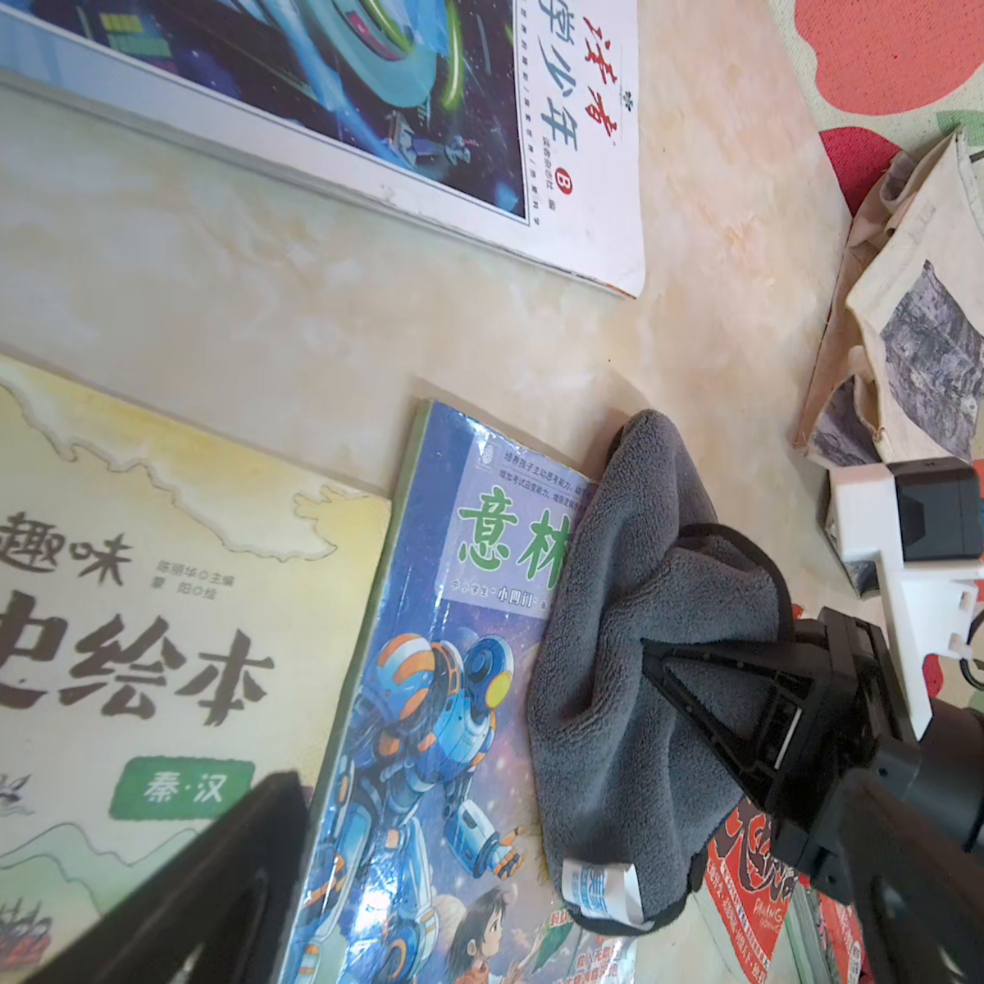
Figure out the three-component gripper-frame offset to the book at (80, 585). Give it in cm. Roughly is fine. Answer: Shift 12 centimetres left, 1 centimetre up and 5 centimetres forward.
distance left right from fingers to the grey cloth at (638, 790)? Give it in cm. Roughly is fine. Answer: Should be 3 centimetres right.
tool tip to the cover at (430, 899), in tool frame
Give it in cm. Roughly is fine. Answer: It's 5 centimetres left, 13 centimetres down and 5 centimetres forward.
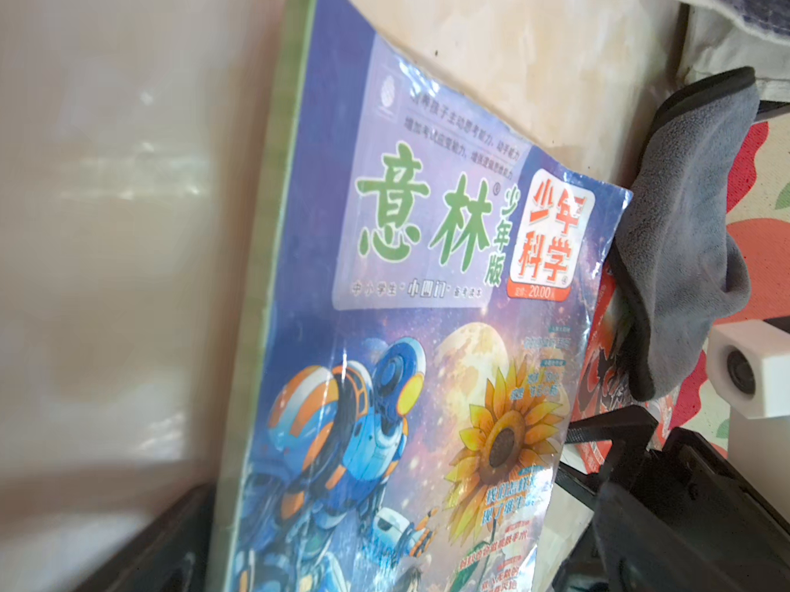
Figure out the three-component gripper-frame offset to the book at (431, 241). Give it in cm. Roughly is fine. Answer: Shift 1 centimetre right, 5 centimetres up and 4 centimetres forward.
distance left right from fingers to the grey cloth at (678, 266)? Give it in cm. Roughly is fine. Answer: Should be 23 centimetres right.
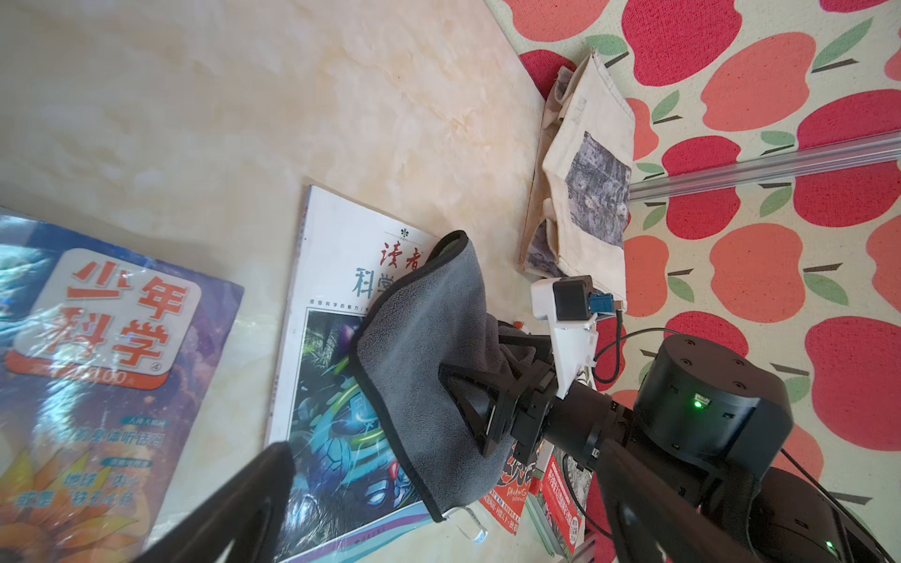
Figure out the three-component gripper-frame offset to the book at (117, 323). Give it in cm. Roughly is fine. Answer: Shift 16 centimetres left, 0 centimetres up and 6 centimetres forward.
